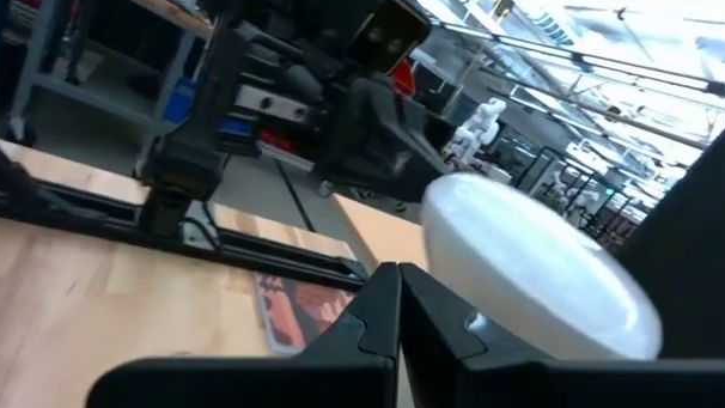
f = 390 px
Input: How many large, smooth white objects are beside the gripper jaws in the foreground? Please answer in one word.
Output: One
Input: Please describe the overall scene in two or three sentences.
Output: The photo shows an indoor workshop or laboratory seen at a tilt, with a light wooden tabletop and black mechanical equipment in the foreground. The dark jaws of a gripper extend from the bottom edge beside a smooth white object. White robotic arms and bright overhead lights are visible in the background.
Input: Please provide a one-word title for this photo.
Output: Workshop
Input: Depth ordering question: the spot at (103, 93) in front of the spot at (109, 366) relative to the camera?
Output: no
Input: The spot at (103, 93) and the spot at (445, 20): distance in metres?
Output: about 4.16 metres
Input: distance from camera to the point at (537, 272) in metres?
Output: about 0.12 metres
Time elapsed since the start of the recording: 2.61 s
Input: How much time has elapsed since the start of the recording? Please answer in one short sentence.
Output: The elapsed time is 2.61 s.
